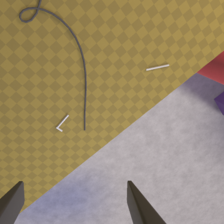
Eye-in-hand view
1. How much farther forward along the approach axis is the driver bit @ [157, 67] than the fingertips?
Roughly 11.2 inches.
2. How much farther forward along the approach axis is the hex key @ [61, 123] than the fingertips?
Roughly 11.1 inches.
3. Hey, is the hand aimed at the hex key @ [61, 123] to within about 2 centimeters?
No
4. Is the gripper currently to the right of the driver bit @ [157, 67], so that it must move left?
No
